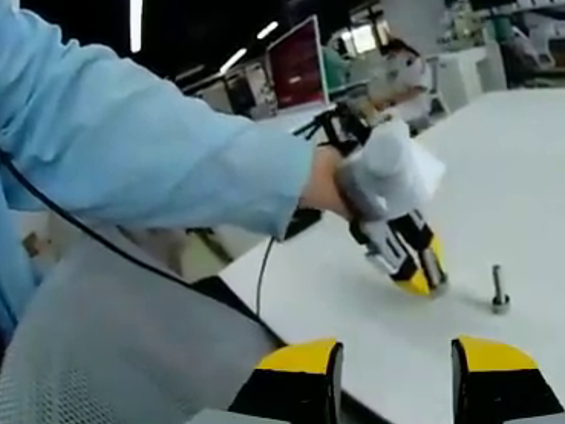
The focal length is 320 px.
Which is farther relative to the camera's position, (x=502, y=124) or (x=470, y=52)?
(x=470, y=52)

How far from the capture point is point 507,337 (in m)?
0.239

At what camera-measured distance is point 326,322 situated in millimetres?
399

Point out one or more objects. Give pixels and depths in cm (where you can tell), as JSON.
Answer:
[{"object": "light blue sleeve", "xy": [115, 152]}, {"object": "stud", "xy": [498, 287], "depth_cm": 26.7}]

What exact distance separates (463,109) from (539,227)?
823 millimetres

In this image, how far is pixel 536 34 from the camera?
3625 millimetres

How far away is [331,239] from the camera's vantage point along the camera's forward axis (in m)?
0.585

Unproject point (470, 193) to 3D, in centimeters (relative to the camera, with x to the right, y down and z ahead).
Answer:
(32.5, -3.1, 49.6)

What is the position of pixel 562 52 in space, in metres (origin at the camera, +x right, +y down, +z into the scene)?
(4.383, -2.723, 3.351)

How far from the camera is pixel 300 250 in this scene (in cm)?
60.1

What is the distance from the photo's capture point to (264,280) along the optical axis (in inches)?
22.27

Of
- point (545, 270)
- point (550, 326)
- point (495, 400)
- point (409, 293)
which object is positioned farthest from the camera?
point (409, 293)

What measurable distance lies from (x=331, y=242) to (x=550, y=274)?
0.373 meters

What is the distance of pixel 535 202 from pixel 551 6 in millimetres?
5868

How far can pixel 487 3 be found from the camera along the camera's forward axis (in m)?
2.977

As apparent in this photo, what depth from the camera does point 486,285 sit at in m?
0.311

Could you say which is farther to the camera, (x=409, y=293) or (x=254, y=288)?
(x=254, y=288)

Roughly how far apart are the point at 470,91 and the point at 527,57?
1.402 metres
